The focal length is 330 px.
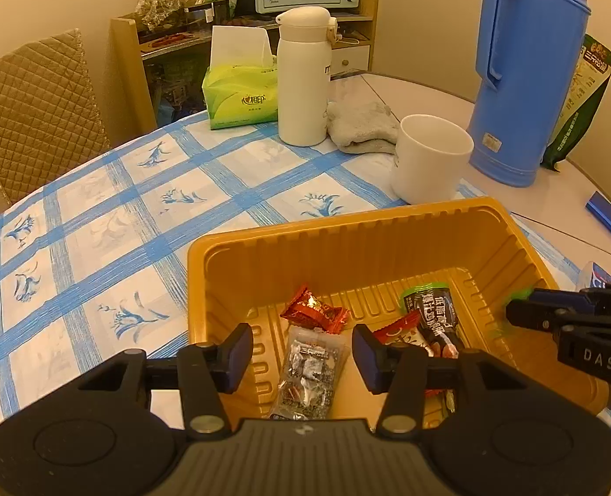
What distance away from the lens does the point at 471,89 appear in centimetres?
92.1

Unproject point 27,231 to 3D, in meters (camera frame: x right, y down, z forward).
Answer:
(-0.377, -0.023, 0.325)

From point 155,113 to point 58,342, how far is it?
815mm

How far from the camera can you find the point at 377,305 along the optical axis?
0.895 ft

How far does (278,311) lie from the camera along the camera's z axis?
10.51 inches

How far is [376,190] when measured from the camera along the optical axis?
376mm

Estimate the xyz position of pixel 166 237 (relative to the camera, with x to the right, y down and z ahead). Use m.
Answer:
(-0.147, -0.011, 0.323)

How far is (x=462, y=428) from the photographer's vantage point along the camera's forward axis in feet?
0.176

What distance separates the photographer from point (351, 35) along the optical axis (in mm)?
1087

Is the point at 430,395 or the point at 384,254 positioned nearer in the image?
the point at 430,395

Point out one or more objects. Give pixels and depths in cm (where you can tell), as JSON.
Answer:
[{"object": "white mug", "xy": [430, 158], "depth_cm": 29.7}, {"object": "clear snack packet", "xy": [309, 378]}, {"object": "orange tray", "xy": [356, 244], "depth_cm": 25.7}, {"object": "red candy", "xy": [314, 309], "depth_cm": 24.7}, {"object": "red wrapper", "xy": [404, 337]}]

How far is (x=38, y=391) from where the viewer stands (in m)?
0.199

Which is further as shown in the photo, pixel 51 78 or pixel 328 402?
pixel 51 78

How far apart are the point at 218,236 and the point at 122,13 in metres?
1.159

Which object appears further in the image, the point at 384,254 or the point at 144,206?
the point at 144,206

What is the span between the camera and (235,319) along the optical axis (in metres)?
0.240

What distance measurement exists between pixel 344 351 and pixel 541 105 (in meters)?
0.396

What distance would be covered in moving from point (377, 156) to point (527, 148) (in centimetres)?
21.8
